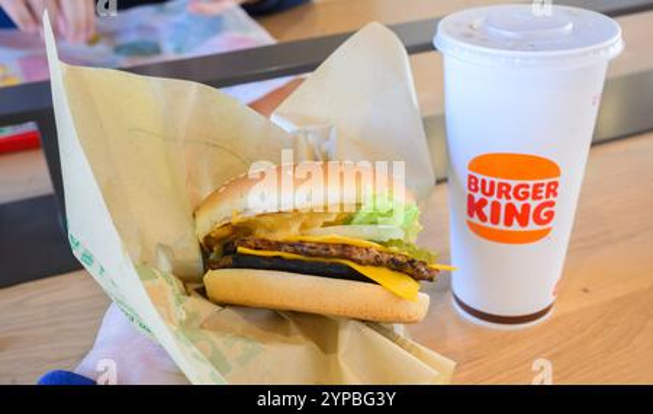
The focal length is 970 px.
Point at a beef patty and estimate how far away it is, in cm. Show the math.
Position in the image: (337, 252)
Endpoints: (230, 243), (436, 269)
Size in the image = √((436 − 230)² + (269 − 243)²) = 208 px
Real size ≈ 9.8 cm
Depth = focal length × real size ÷ size in the image = 970 × 9.8 ÷ 208 = 45.7 cm
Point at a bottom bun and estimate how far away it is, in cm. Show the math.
Position in the image: (312, 295)
Endpoints: (205, 281), (425, 310)
Size in the image = √((425 − 205)² + (310 − 281)²) = 222 px
Real size ≈ 10.4 cm
Depth = focal length × real size ÷ size in the image = 970 × 10.4 ÷ 222 = 45.4 cm
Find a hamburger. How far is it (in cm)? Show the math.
Position in the image: (317, 244)
Endpoints: (198, 227), (447, 268)
Size in the image = √((447 − 198)² + (268 − 227)²) = 252 px
Real size ≈ 12.1 cm
Depth = focal length × real size ÷ size in the image = 970 × 12.1 ÷ 252 = 46.6 cm
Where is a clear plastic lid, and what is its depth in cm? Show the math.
Position in the image: (530, 37)
Endpoints: (436, 35), (621, 39)
Size in the image = √((621 − 436)² + (39 − 35)²) = 185 px
Real size ≈ 9.2 cm
Depth = focal length × real size ÷ size in the image = 970 × 9.2 ÷ 185 = 48.2 cm
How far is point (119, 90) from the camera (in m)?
0.474
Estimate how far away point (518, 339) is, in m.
0.524
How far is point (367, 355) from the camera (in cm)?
45.7
